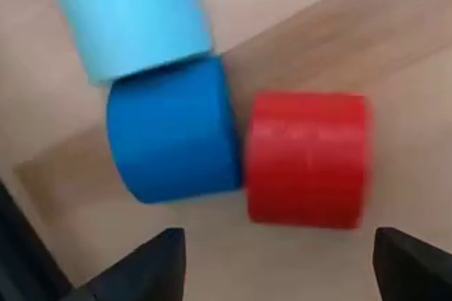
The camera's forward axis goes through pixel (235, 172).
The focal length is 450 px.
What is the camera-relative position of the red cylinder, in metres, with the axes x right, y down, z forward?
0.017, -0.008, 0.105

